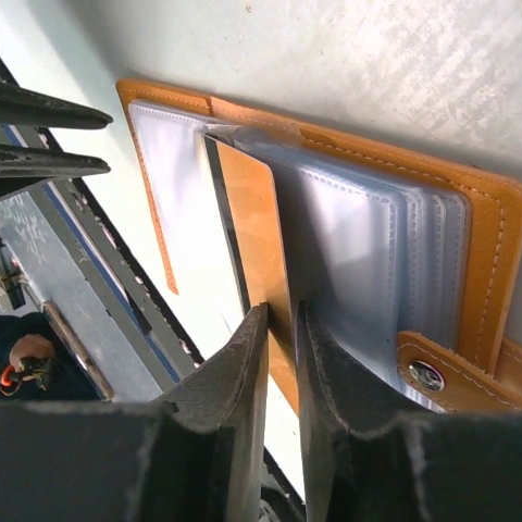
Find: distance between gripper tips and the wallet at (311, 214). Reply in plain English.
The straight-line distance between the gripper tips and the wallet at (311, 214) is 0.041 m.
